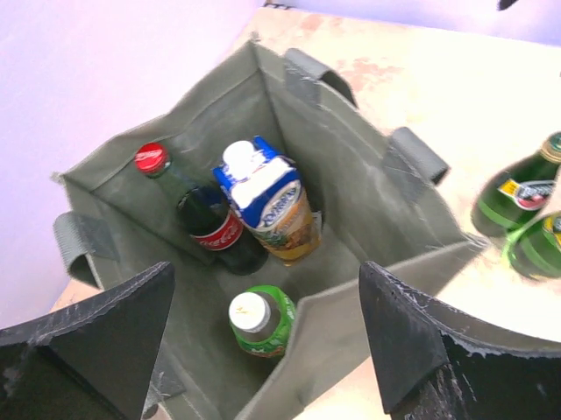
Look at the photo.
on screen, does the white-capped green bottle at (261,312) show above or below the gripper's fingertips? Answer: below
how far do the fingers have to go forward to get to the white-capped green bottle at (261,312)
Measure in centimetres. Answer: 4.4
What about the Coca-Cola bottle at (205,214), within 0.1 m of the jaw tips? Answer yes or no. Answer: no
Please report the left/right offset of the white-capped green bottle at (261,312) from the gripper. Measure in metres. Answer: left 0.010
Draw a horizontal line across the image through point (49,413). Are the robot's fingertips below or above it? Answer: above
